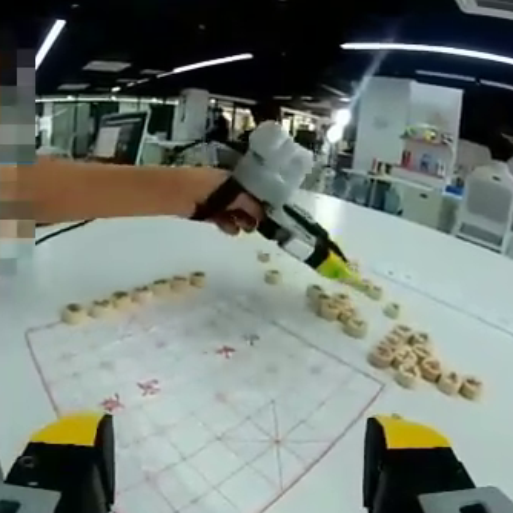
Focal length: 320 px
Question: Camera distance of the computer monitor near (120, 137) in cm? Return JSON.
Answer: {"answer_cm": 86.9}

